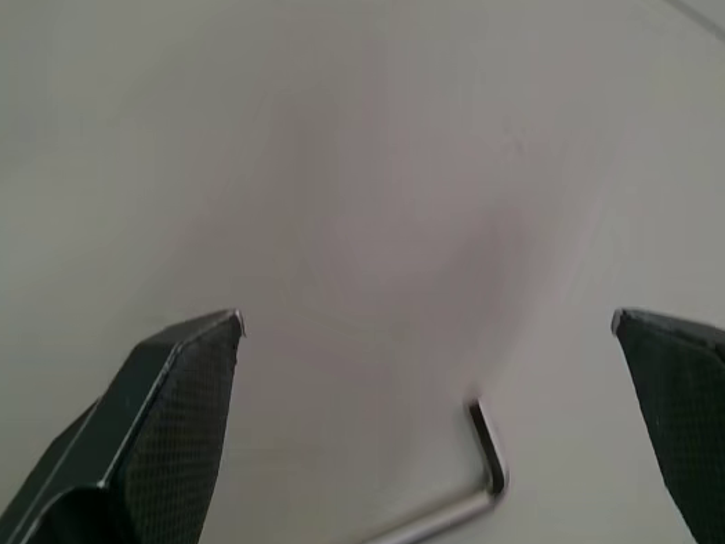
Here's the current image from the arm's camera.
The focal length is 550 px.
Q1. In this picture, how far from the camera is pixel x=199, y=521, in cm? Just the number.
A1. 7.6

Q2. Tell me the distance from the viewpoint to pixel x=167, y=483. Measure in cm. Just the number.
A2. 6.7

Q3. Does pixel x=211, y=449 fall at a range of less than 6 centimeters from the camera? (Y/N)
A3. N

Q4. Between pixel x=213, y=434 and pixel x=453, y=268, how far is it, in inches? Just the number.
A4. 3.6

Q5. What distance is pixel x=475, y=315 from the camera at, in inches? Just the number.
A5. 6.0

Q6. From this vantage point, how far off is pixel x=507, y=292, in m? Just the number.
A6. 0.156

